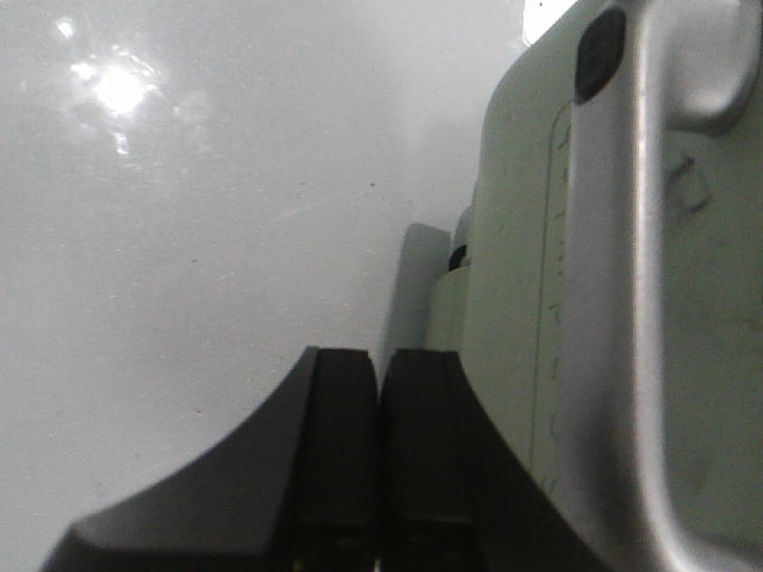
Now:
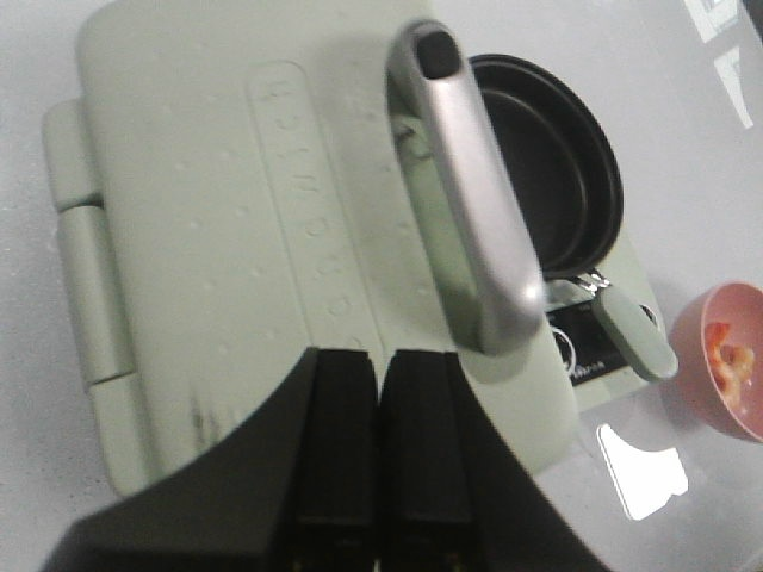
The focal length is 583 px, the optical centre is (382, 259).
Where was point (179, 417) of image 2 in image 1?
hidden
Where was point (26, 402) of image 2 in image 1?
hidden
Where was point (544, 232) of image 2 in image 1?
out of view
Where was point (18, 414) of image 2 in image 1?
hidden
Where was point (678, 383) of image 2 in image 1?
out of view
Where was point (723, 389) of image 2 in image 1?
out of view
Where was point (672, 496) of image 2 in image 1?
out of view
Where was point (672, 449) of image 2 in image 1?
out of view
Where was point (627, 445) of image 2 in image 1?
out of view
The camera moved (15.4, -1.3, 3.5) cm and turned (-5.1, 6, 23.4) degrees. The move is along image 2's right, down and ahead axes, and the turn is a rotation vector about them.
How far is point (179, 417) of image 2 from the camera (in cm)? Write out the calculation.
Same point in image 1: hidden, so can't triangulate
Depth by eye ~ 23.0 cm
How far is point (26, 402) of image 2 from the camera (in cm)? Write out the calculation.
Same point in image 1: hidden, so can't triangulate
Depth by eye ~ 29.3 cm
